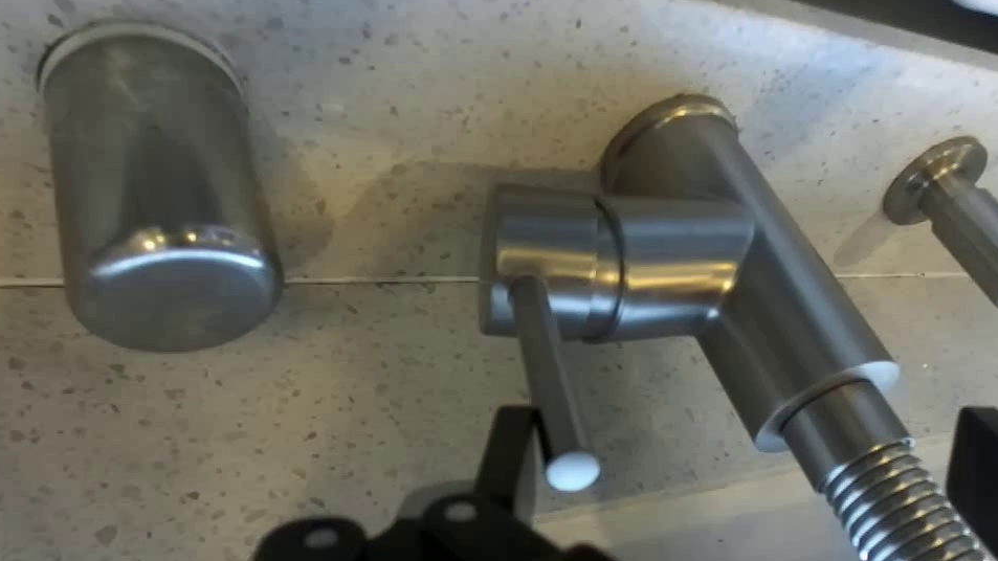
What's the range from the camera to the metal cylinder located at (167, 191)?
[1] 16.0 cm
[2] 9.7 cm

[1]

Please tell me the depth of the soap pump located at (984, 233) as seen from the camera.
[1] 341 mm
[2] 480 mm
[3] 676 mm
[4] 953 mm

[1]

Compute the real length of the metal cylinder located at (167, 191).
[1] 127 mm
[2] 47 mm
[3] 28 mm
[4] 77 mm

[4]

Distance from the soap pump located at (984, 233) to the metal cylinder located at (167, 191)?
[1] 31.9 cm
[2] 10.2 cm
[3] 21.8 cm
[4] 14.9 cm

[1]

